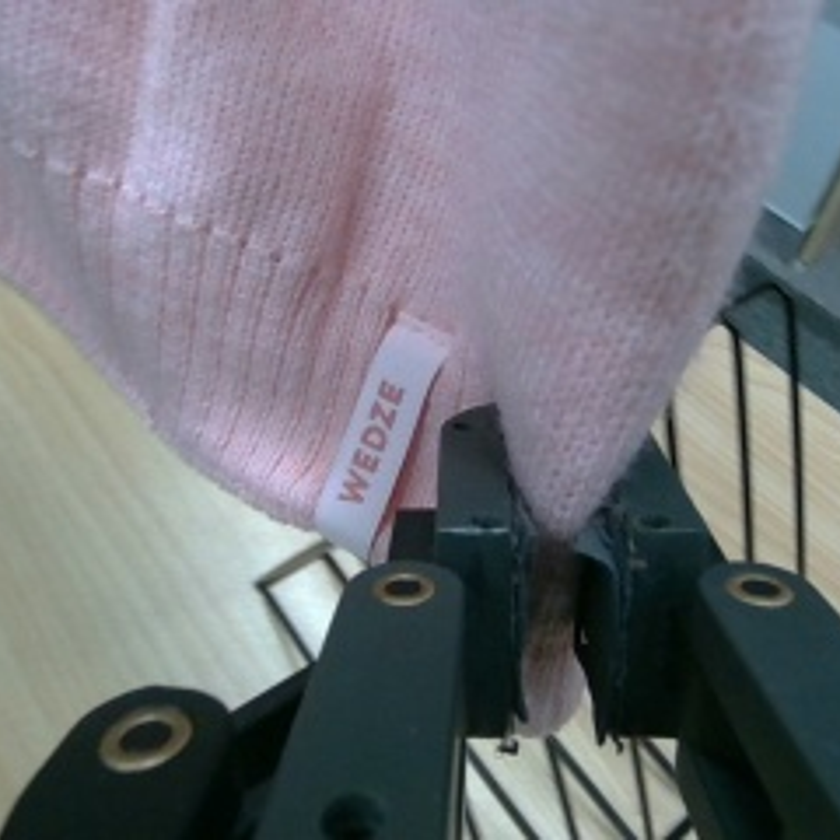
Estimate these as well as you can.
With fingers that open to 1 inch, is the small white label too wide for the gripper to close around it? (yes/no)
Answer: No.
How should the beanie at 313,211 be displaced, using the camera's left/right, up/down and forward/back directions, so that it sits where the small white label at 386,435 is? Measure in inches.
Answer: Right by 0.4 inches; down by 1.4 inches; forward by 0.3 inches.
